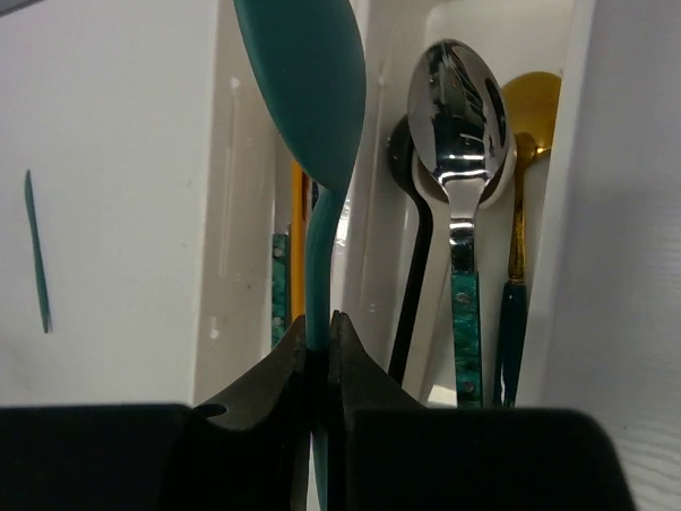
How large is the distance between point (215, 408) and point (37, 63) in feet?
1.923

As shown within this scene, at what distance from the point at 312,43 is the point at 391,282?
0.175m

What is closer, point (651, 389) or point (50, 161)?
point (651, 389)

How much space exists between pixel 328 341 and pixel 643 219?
0.163m

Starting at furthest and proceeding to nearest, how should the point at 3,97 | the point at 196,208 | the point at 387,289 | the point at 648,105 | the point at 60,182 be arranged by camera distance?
the point at 3,97
the point at 60,182
the point at 196,208
the point at 387,289
the point at 648,105

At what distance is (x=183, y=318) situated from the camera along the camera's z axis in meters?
0.369

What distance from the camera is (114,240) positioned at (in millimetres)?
423

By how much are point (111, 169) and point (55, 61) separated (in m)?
0.164

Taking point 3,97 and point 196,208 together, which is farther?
point 3,97

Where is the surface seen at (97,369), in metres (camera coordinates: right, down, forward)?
(-0.246, 0.115, 0.447)

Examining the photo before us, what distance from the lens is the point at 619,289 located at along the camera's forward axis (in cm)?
19.9

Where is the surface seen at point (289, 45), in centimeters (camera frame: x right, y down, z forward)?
(-1.0, -3.9, 8.4)

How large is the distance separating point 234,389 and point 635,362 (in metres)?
0.190

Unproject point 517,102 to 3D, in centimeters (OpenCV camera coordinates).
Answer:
(8.5, -7.3, 21.3)

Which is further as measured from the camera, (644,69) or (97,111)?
(97,111)

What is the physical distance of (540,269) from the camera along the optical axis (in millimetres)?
167

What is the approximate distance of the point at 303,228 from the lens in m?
0.287

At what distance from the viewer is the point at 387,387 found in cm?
8.4

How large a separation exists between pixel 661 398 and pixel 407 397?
17.6 cm

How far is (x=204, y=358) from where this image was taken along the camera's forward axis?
0.278m

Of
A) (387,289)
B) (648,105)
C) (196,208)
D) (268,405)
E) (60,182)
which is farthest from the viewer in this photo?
(60,182)

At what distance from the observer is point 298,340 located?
11.2 centimetres

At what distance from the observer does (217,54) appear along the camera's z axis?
25.3cm
